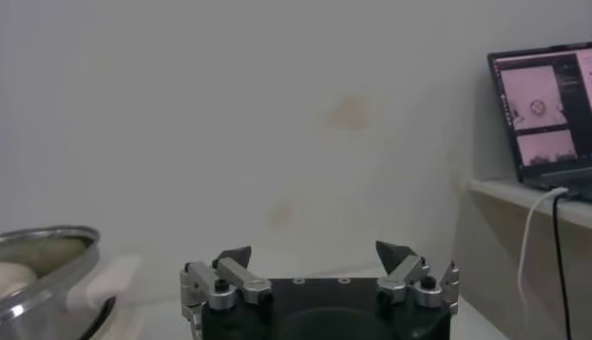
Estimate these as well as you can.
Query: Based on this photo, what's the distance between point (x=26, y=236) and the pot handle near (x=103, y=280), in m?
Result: 0.207 m
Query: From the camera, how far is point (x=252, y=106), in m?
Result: 0.586 m
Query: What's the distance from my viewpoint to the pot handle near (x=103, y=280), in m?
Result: 0.291 m
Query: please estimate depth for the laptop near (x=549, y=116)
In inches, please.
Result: 23.3 in
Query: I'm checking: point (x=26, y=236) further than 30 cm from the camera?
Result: yes
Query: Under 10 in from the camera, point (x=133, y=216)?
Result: no
